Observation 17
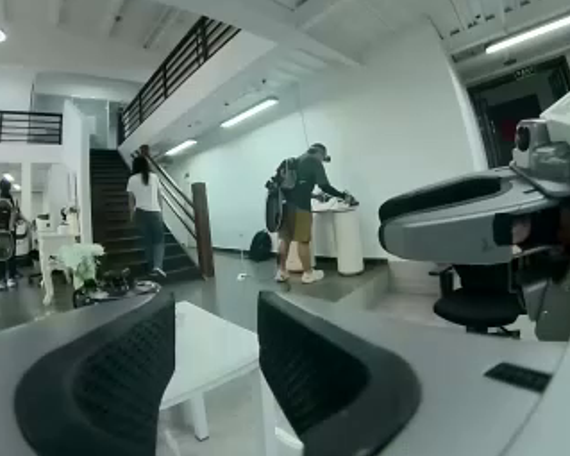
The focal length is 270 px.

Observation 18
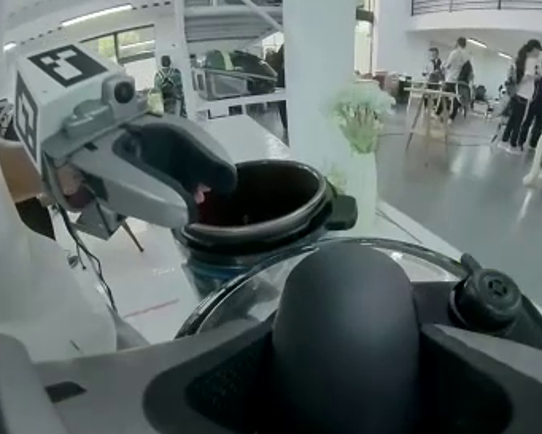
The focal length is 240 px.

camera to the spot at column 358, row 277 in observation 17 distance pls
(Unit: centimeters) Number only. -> 307
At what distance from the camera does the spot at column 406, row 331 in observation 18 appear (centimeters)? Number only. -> 9
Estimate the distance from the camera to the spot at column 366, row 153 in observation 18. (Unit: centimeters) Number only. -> 46
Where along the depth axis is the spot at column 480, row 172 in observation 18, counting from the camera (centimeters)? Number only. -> 186
